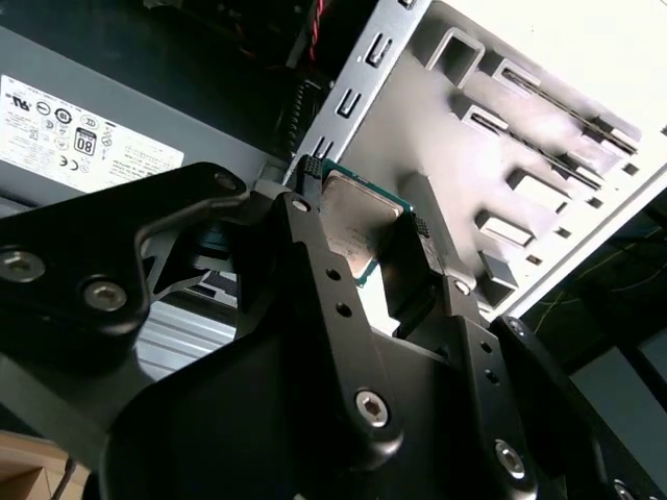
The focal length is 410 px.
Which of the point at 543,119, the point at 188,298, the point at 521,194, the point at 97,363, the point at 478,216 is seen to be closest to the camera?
the point at 97,363

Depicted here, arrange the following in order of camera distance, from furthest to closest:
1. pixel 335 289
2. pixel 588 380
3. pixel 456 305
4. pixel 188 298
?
1. pixel 588 380
2. pixel 188 298
3. pixel 456 305
4. pixel 335 289

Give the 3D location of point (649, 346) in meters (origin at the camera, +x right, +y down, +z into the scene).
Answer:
(0.983, 0.306, 1.262)

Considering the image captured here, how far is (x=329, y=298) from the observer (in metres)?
0.08

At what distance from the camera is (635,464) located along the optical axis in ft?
0.29

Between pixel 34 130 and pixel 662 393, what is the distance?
1.51 meters

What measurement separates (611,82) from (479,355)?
336 mm

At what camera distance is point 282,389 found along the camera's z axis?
0.07 meters

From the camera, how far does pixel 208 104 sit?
0.20 metres

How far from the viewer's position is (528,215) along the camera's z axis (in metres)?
0.39

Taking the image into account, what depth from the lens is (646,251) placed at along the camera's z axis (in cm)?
144.6

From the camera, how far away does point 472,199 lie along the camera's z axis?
37.9 centimetres

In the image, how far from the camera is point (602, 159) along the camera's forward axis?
0.36 m

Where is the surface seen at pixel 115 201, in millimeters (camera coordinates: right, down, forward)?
(-44, -9, 83)

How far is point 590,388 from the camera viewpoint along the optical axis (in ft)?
5.54

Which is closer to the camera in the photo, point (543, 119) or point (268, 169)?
point (268, 169)

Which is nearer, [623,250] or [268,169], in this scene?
[268,169]

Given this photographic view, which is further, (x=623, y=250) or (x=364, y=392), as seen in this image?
(x=623, y=250)

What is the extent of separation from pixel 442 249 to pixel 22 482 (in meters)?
1.07

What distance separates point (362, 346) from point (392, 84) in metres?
0.29

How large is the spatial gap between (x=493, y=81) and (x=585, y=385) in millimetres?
1826

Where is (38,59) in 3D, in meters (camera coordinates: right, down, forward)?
(-0.120, -0.077, 0.167)

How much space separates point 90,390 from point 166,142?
0.495ft
